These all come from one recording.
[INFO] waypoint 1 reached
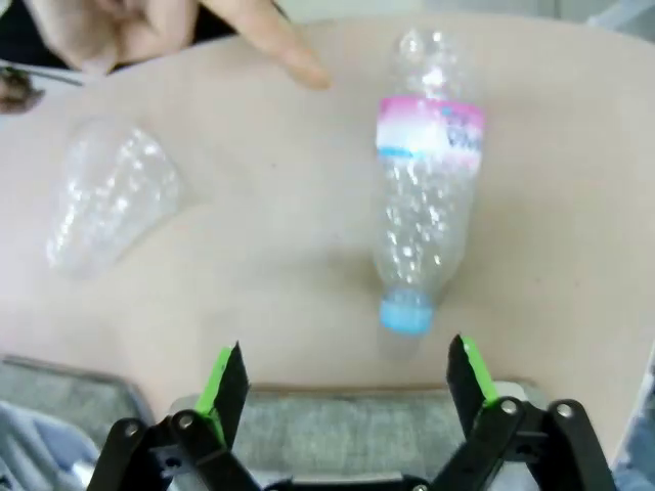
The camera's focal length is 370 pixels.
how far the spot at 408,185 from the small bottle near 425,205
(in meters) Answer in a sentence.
The spot at 408,185 and the small bottle near 425,205 are 0.014 meters apart.
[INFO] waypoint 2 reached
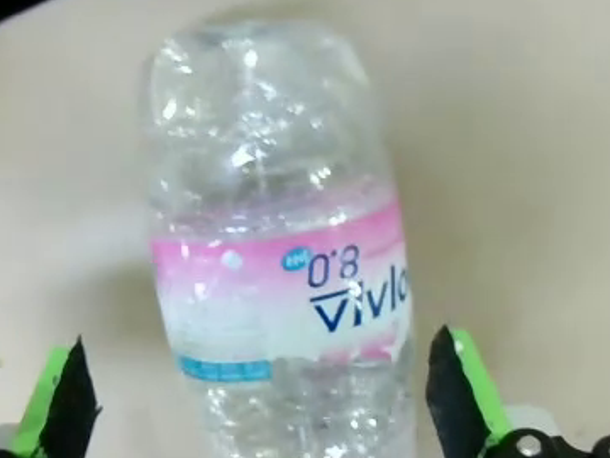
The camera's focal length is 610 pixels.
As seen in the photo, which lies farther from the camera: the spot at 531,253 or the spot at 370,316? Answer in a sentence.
Of the spot at 531,253 and the spot at 370,316, the one sitting further away is the spot at 531,253.
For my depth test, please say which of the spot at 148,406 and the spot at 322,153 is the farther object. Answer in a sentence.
Of the spot at 148,406 and the spot at 322,153, the one farther from the camera is the spot at 148,406.
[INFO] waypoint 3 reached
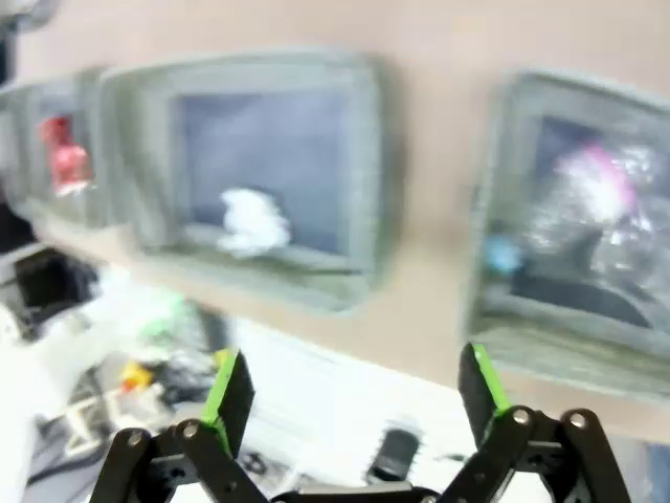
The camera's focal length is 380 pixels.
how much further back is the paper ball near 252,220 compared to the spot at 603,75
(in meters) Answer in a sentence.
The paper ball near 252,220 sits deeper in the scene than the spot at 603,75, by 0.159 meters.
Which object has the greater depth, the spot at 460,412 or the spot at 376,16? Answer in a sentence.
Of the pair the spot at 460,412 and the spot at 376,16, the one farther out is the spot at 460,412.
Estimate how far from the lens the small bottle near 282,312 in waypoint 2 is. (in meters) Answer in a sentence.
The photo places the small bottle near 282,312 in waypoint 2 at a depth of 0.121 meters.
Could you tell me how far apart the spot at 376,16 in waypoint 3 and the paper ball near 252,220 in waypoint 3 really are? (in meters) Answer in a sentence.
The paper ball near 252,220 in waypoint 3 lies at a distance from the spot at 376,16 in waypoint 3 of about 0.230 meters.
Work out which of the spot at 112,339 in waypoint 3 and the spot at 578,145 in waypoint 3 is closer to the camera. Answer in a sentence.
Between the spot at 112,339 in waypoint 3 and the spot at 578,145 in waypoint 3, the one that comes first in depth is the spot at 578,145 in waypoint 3.
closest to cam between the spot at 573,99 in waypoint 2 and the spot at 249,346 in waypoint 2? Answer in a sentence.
Comparing the spot at 573,99 in waypoint 2 with the spot at 249,346 in waypoint 2, the nearer to the camera is the spot at 249,346 in waypoint 2.
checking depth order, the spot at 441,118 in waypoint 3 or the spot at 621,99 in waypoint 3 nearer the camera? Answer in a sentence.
Measured from the camera, the closer of the spot at 441,118 in waypoint 3 and the spot at 621,99 in waypoint 3 is the spot at 621,99 in waypoint 3.
